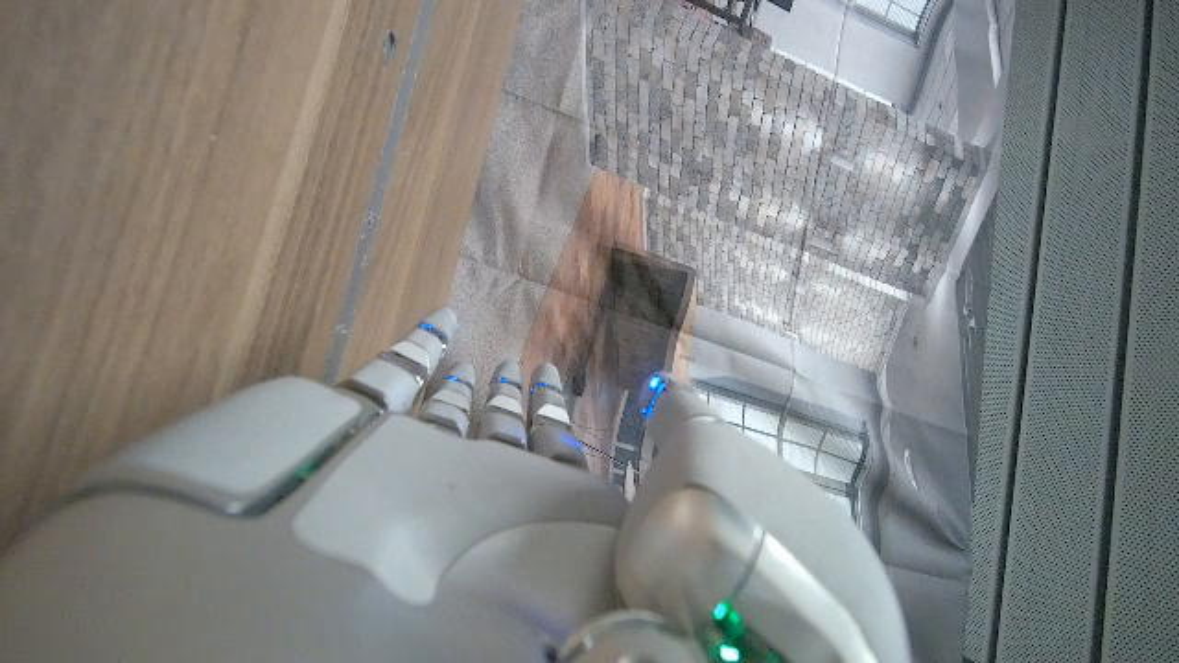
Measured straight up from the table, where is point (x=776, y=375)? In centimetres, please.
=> Its height is 45.7 centimetres.
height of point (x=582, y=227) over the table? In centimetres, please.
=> It's 14.2 centimetres up.
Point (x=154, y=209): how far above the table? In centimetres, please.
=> It's 0.0 centimetres up.
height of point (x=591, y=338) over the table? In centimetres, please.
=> It's 18.7 centimetres up.
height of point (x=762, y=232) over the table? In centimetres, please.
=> It's 40.7 centimetres up.
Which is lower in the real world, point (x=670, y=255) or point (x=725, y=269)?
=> Point (x=670, y=255) is lower.
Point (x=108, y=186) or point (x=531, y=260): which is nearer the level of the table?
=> Point (x=108, y=186) is lower.
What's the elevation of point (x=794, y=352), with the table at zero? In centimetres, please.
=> Its height is 48.2 centimetres.
